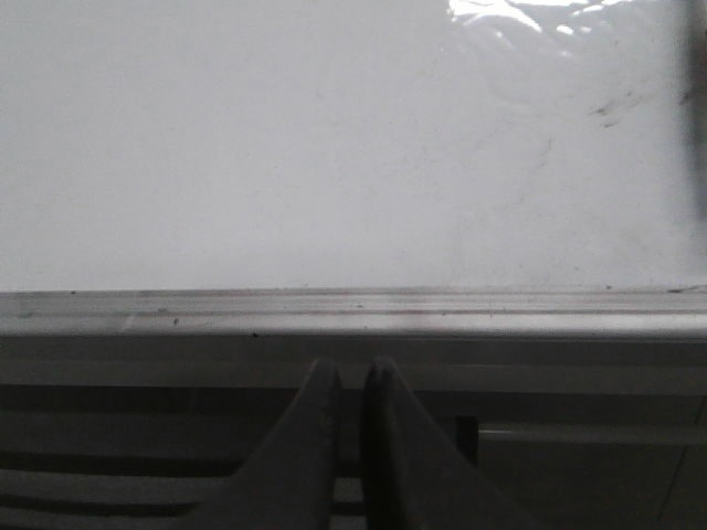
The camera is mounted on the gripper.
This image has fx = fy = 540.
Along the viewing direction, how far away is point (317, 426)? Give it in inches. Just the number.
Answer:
3.3
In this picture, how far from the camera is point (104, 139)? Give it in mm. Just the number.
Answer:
231
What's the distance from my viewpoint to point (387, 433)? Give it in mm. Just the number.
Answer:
83
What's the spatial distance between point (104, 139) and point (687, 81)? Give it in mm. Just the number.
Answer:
233
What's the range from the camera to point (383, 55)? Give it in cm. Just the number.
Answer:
22.1
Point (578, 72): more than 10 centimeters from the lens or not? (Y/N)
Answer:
Y
